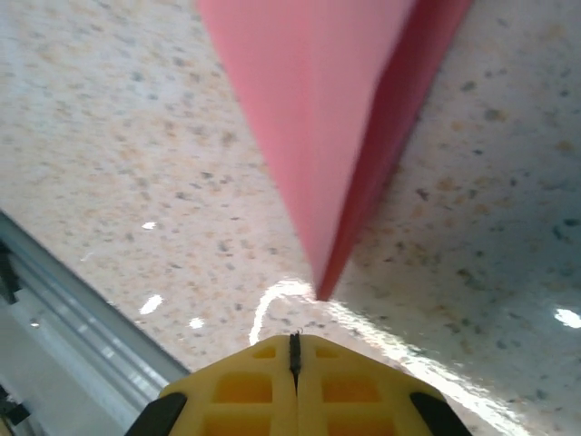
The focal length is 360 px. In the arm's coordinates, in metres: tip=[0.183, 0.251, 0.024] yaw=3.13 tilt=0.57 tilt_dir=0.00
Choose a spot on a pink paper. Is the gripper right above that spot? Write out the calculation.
Pink paper: at (331, 76)
Going straight down, the gripper lands at: (329, 313)
Offset right in the image: about 0.003 m
Offset up in the image: about 0.066 m
Image right, in the arm's axes = (cos(yaw), sin(yaw)) = (cos(3.13), sin(3.13)) = (-1.000, 0.012)
Image up, in the arm's axes = (-sin(yaw), cos(yaw)) = (-0.012, -1.000)
Move = offset right * image right + offset up * image up = 0.003 * (-1.000, 0.012) + 0.066 * (-0.012, -1.000) = (-0.004, -0.066) m
Goal = tip + move = (0.183, 0.251) + (-0.004, -0.066) = (0.179, 0.185) m
Length of the move = sqrt((-0.004)^2 + (-0.066)^2) = 0.066 m
Lined up (within 0.02 m)? 0.066 >= 0.02, so no
